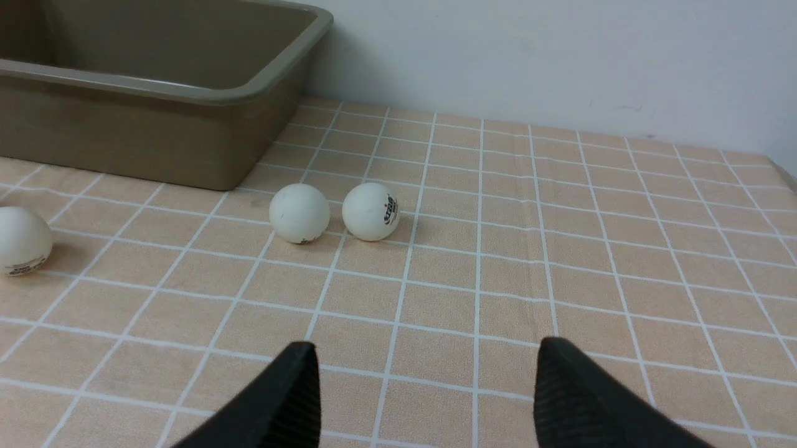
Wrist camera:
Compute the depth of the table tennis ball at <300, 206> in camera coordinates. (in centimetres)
36.5 centimetres
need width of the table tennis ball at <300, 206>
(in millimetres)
40 millimetres
